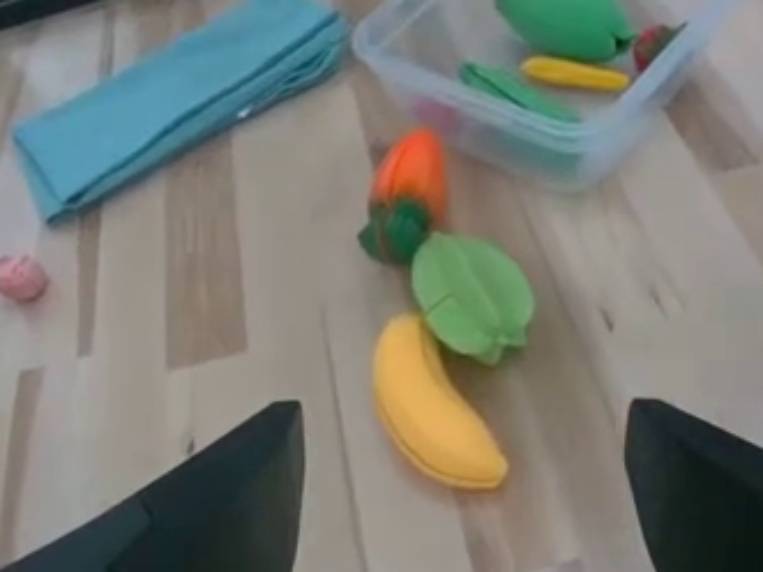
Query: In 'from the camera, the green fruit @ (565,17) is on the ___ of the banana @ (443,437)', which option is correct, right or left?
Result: Right.
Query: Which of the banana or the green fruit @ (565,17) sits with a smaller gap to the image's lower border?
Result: The banana.
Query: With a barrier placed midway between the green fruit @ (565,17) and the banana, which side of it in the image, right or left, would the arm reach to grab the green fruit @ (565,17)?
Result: Right.
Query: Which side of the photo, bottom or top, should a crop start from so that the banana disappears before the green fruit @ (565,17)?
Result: Bottom.
